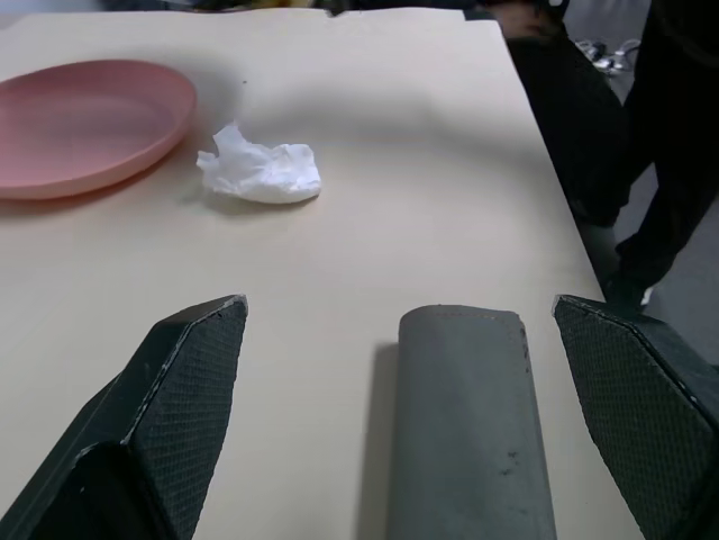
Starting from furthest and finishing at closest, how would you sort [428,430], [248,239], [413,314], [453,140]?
[453,140] > [248,239] > [413,314] > [428,430]

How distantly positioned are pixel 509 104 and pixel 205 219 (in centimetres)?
28.4

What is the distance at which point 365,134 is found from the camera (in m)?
0.36

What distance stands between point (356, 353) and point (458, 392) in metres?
0.06

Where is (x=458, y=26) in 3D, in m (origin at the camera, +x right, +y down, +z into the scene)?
(0.119, -0.300, 0.536)

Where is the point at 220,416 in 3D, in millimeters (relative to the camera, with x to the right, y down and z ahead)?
(-26, 27, 82)

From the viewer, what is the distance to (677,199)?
2.795 ft

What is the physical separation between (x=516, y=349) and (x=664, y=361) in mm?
129

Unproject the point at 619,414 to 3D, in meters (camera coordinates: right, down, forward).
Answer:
(0.045, 0.025, 0.076)

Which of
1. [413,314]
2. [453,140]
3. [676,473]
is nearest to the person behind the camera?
[676,473]

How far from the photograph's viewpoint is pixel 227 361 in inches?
3.47

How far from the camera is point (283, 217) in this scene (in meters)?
0.30

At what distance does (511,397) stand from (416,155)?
21.8 centimetres

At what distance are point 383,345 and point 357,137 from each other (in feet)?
0.65

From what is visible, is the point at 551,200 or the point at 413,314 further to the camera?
the point at 551,200

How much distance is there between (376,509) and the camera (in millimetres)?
175

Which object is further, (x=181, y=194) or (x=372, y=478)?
(x=181, y=194)

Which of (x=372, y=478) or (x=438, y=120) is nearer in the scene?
(x=372, y=478)

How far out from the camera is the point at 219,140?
0.28 m

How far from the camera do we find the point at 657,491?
66 millimetres

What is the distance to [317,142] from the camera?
35.7cm

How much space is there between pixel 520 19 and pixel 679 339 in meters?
1.02

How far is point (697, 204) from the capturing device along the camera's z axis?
843 mm
